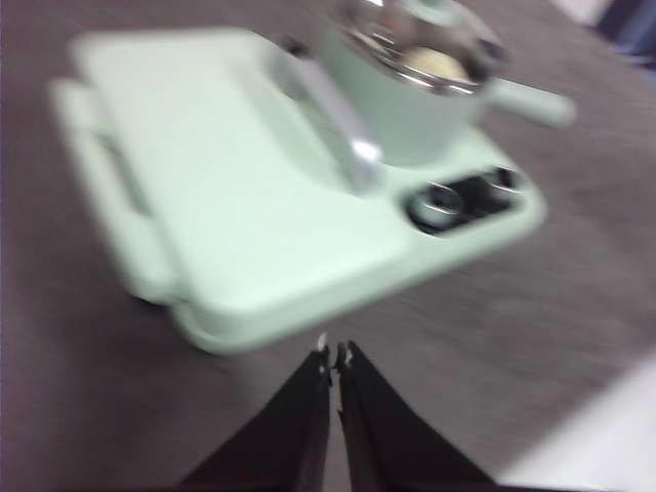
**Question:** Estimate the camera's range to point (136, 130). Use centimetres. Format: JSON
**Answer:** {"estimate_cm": 32.2}

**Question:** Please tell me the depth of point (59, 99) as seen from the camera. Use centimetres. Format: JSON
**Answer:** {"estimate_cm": 33.6}

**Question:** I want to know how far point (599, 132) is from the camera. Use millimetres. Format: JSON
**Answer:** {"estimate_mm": 658}

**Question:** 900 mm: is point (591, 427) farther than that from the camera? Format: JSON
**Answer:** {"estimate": false}

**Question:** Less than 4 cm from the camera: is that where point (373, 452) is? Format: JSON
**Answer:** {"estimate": false}

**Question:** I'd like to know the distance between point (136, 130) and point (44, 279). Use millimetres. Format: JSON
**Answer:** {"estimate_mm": 127}

